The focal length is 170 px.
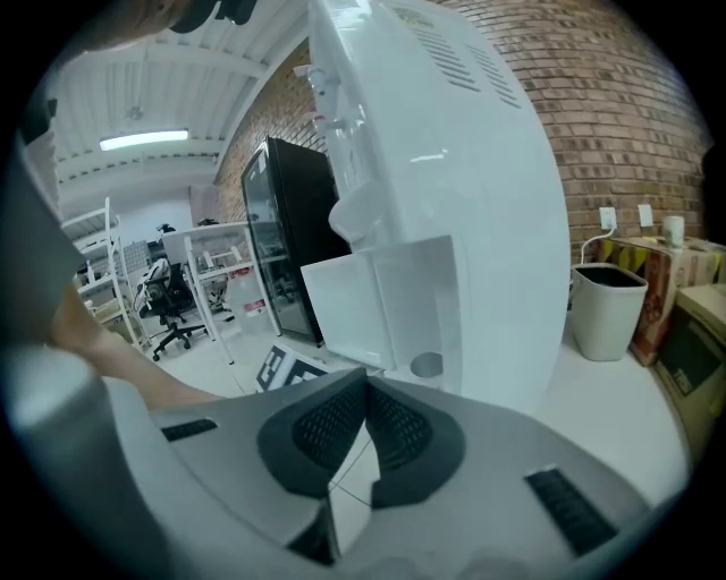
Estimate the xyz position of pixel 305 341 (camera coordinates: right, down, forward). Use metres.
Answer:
(-0.302, 0.275, 0.826)

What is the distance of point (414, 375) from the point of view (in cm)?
29.9

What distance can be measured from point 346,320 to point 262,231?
0.645m

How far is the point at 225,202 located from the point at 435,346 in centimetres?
323.1

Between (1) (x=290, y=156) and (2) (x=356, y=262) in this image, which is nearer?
(2) (x=356, y=262)

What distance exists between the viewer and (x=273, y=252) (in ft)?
2.452

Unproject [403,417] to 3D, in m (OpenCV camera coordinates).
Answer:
(0.018, 0.062, 0.069)

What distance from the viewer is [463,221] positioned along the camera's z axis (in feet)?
0.354

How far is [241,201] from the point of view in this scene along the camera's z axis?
5.567 feet

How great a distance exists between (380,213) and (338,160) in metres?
0.263

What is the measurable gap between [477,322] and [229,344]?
4.704 feet

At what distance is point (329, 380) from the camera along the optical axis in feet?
0.287

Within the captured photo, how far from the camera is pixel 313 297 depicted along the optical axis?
58.0 centimetres

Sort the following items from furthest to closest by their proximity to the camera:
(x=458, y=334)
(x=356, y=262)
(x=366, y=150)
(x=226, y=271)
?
(x=226, y=271), (x=356, y=262), (x=458, y=334), (x=366, y=150)

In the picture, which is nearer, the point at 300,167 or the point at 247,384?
the point at 247,384

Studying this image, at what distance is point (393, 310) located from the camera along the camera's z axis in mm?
384

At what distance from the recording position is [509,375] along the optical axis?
15.9 cm
